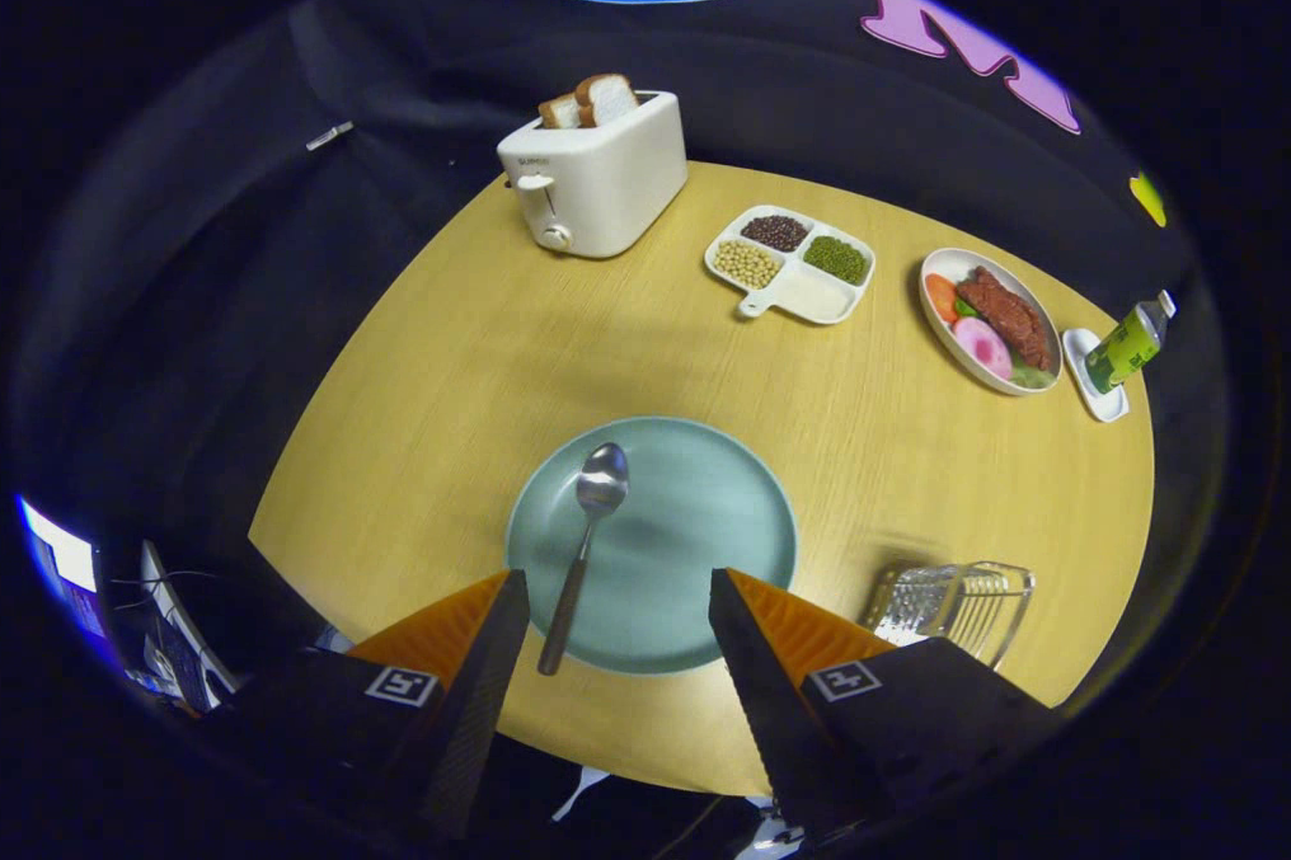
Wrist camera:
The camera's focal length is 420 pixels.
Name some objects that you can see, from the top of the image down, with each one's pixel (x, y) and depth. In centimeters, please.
- bread slice: [563, 111]; 30.0 cm
- white toaster: [583, 191]; 32.5 cm
- white oval bowl: [954, 263]; 33.8 cm
- white divided tray: [799, 288]; 35.9 cm
- metal spoon: [601, 485]; 30.5 cm
- teal plate: [698, 502]; 29.0 cm

